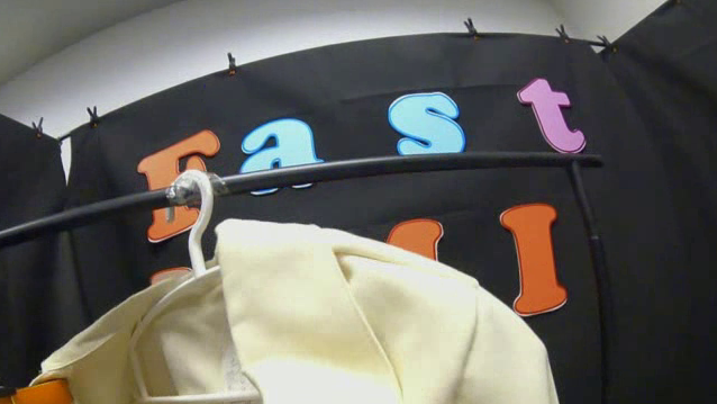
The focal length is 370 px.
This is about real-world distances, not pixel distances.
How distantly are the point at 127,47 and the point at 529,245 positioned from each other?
1769 mm

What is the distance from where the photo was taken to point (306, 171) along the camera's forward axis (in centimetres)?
28.9

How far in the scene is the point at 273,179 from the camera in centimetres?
28.1

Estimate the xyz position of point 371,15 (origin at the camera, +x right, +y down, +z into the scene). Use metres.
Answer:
(0.077, -0.859, 1.261)

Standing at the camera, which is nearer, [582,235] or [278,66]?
[582,235]

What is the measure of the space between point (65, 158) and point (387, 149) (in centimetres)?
115.1

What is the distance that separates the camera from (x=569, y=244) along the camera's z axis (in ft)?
2.729

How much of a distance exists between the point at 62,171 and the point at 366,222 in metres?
1.091

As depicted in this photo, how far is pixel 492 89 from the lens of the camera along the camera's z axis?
1041 mm

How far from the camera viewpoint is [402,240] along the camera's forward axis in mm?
812

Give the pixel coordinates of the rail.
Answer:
(405, 167)

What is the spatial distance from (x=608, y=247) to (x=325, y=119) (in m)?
0.893

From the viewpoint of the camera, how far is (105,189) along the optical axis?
96.5 cm

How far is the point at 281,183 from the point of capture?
283 mm

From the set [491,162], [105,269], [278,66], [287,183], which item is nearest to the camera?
[287,183]

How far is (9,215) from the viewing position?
0.674 meters

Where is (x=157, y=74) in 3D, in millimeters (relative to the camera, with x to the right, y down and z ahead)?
(-728, -603, 1153)

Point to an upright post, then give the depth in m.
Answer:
[605, 359], 0.317 m

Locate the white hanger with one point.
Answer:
(203, 217)

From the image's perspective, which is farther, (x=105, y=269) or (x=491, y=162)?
(x=105, y=269)
